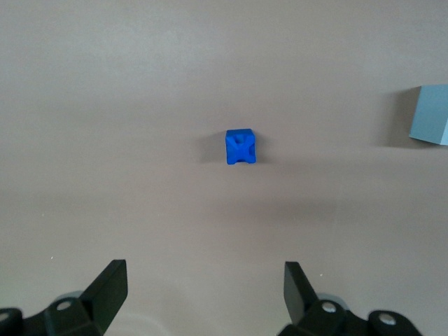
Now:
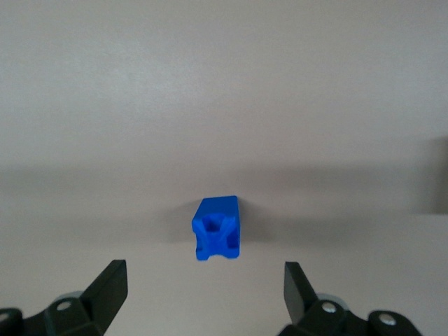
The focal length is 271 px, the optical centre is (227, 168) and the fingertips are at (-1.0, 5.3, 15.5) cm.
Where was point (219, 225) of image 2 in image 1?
[243, 140]
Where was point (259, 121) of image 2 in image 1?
[270, 74]
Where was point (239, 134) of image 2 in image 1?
[256, 83]
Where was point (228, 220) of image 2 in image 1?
[250, 137]
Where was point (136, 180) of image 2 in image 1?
[178, 115]
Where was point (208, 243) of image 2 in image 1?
[237, 150]
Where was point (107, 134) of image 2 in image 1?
[159, 80]
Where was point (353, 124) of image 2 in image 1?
[335, 79]
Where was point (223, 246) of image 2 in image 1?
[247, 152]
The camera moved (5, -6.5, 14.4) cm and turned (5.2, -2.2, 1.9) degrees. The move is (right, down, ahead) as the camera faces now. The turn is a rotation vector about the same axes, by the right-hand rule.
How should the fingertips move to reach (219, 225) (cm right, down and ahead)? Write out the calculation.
In image 1: (243, 140)
Lens distortion: small
Corrected for the turn = (243, 140) rotated by (-5.2, 2.2, -1.9) degrees = (253, 164)
Disparity in y = 164 - 225 = -61 px
Pixels from centre = 164 - 168 = -4 px
Depth = (focal length × move down - pixels from centre × move ahead) / disparity = (271 × (-6.5) - (-4) × 14.4) / (-61) = (-1761.5 - (-57.6)) / (-61) = -1703.9 / (-61) = 27.9 cm
Right of the camera = (x - centre x) × depth / focal length = (219 - 227) × 27.9 / 271 = -0.8 cm
Down from the camera = (y - centre y) × depth / focal length = (225 - 168) × 27.9 / 271 = 5.9 cm
From the fingertips = (right, down, depth) - fingertips = (-0.8, 5.9, 27.9) - (-1.0, 5.3, 15.5) = (0.2, 0.6, 12.4) cm
If I closed now, would that point be between the fingertips? no
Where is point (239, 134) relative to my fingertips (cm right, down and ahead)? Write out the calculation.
In image 1: (256, 83)
Lens distortion: small
Corrected for the turn = (256, 83) rotated by (-5.2, 2.2, -1.9) degrees = (263, 108)
Disparity in y = 108 - 134 = -26 px
Pixels from centre = 108 - 168 = -60 px
Depth = (focal length × move down - pixels from centre × move ahead) / disparity = (271 × (-6.5) - (-60) × 14.4) / (-26) = (-1761.5 - (-864)) / (-26) = -897.5 / (-26) = 34.5 cm
Right of the camera = (x - centre x) × depth / focal length = (239 - 227) × 34.5 / 271 = 1.5 cm
Down from the camera = (y - centre y) × depth / focal length = (134 - 168) × 34.5 / 271 = -4.3 cm
From the fingertips = (right, down, depth) - fingertips = (1.5, -4.3, 34.5) - (-1.0, 5.3, 15.5) = (2.5, -9.6, 19.0) cm
If I closed now, would that point be between the fingertips? no
